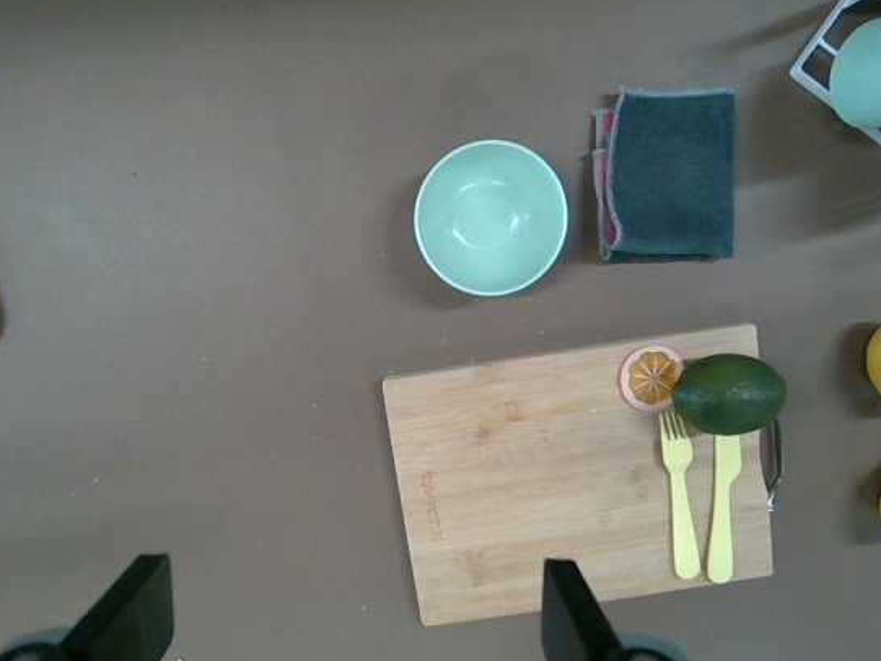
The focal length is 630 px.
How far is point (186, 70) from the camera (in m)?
0.531
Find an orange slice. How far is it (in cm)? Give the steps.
Position in the image: (648, 375)
Edge pixels: (638, 409), (658, 345)
Apparent size = √((658 − 638)² + (409 − 345)²) = 67 px
True size ≈ 5.8 cm
Depth = focal length × true size / apparent size = 630 × 5.8 / 67 = 54.5 cm
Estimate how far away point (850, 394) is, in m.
0.562
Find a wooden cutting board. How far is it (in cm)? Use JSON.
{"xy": [525, 459], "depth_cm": 56.2}
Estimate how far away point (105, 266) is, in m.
0.555
